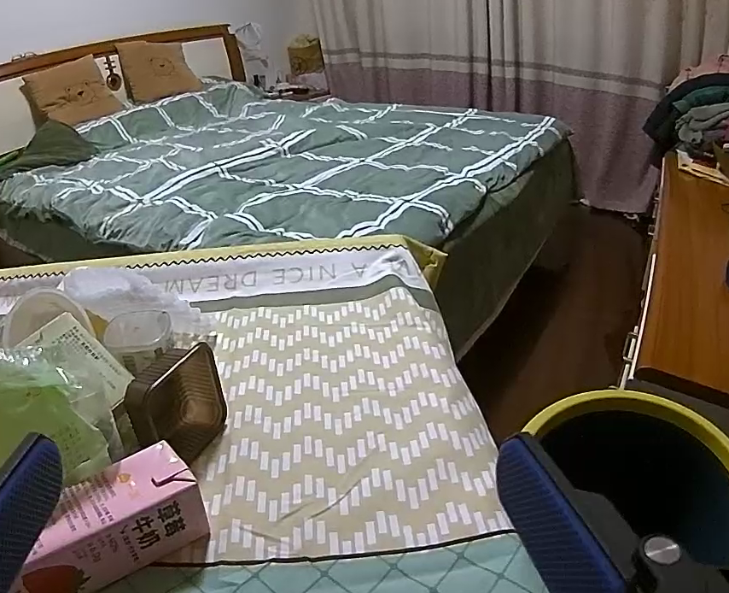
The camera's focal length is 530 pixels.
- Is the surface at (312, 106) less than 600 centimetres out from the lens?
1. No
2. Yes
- 2
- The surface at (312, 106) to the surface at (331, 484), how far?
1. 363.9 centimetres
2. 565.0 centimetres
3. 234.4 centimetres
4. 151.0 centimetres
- 3
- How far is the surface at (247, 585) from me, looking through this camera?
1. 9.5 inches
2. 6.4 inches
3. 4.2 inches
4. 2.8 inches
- 1
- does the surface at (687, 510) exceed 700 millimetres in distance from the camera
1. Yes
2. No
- 2
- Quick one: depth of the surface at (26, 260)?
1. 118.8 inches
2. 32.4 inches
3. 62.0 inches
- 3
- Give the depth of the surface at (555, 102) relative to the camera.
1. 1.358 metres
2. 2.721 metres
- 2
